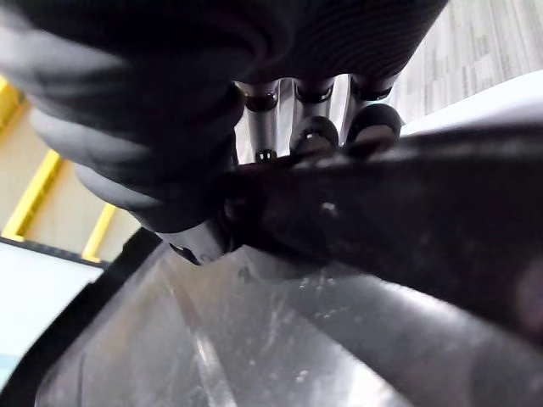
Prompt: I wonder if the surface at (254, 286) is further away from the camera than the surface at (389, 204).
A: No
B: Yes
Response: B

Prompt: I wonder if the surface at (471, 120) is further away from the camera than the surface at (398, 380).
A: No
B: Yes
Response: B

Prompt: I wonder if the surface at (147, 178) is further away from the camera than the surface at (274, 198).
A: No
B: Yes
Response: A

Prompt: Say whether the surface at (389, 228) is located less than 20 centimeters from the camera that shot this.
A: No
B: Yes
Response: B

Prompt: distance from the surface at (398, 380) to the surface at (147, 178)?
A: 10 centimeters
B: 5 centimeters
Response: A

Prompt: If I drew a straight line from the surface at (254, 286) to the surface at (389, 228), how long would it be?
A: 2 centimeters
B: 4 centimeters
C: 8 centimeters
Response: C

